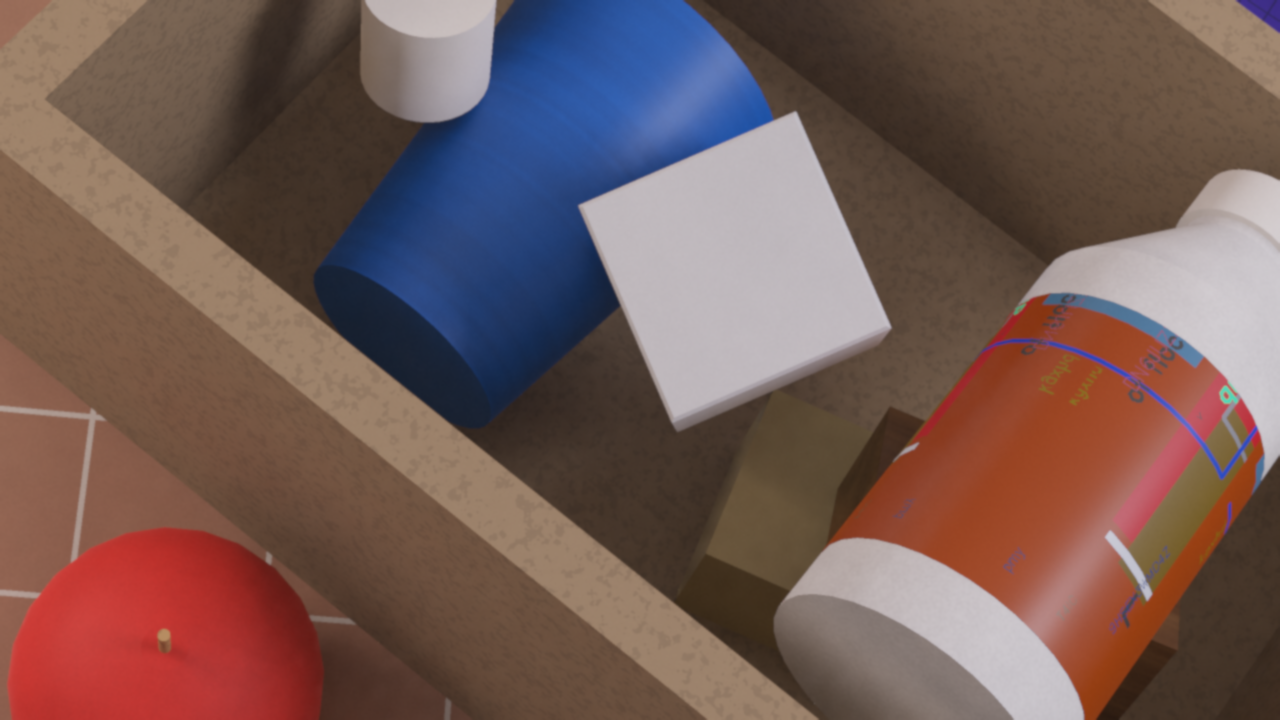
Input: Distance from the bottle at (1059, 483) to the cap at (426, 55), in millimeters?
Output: Around 166 mm
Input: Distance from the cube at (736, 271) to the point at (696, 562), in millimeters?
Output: Around 92 mm
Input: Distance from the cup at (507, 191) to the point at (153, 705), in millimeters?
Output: Around 135 mm
